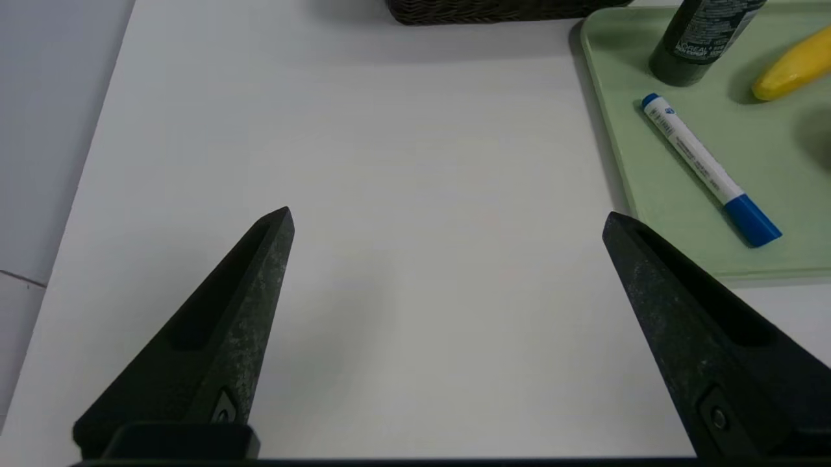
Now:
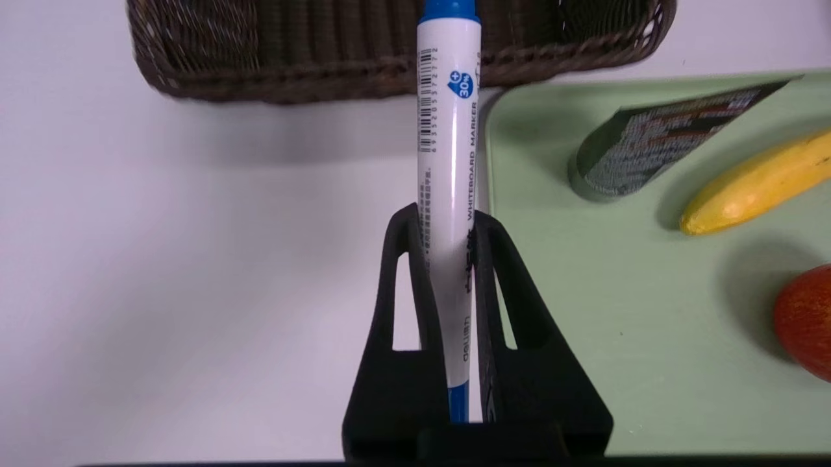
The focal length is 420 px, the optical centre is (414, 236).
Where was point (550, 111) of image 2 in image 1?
[628, 29]
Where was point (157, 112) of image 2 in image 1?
[296, 29]
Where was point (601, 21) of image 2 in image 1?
out of view
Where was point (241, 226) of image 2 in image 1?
[377, 106]
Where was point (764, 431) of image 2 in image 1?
out of view
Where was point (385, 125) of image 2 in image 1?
[496, 39]
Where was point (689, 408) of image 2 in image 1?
[801, 230]
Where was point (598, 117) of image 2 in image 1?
[666, 34]
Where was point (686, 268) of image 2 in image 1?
[764, 129]
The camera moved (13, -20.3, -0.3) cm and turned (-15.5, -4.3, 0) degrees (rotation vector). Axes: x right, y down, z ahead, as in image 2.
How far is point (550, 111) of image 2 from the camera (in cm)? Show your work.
In image 1: (628, 29)
Lens distortion: small
With the camera's turn undone = (628, 29) rotated by (15.5, 4.3, 0) degrees = (720, -155)
Parallax in y = -155 - 111 = -266 px
Pixels from centre = -155 - 236 = -391 px
Depth = (focal length * move down - pixels from centre * move ahead) / parallax = (420 * (-20.3) - (-391) * (-0.3)) / (-266) = (-8526 - 117.3) / (-266) = -8643.3 / (-266) = 32.5 cm
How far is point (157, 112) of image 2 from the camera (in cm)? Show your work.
In image 1: (296, 29)
Lens distortion: small
With the camera's turn undone = (296, 29) rotated by (15.5, 4.3, 0) degrees = (310, -132)
Parallax in y = -132 - 112 = -244 px
Pixels from centre = -132 - 236 = -368 px
Depth = (focal length * move down - pixels from centre * move ahead) / parallax = (420 * (-20.3) - (-368) * (-0.3)) / (-244) = (-8526 - 110.4) / (-244) = -8636.4 / (-244) = 35.4 cm
